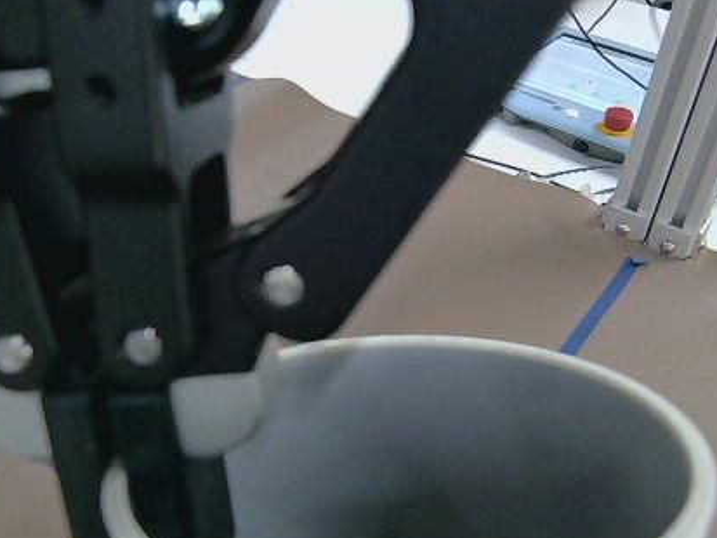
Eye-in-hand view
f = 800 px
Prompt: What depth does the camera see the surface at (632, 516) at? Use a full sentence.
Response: Judging by eye, the surface at (632, 516) is 13.1 centimeters from the camera.

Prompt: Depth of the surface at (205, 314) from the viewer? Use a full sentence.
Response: From where the picture was taken, the surface at (205, 314) is about 10.7 centimeters away.

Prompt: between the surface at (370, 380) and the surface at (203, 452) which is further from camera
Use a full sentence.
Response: Between the surface at (370, 380) and the surface at (203, 452), the more distant from the lens is the surface at (370, 380).

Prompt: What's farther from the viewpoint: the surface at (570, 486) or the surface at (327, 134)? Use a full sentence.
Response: Checking the surface at (570, 486) against the surface at (327, 134), the farther from the camera turns out to be the surface at (327, 134).

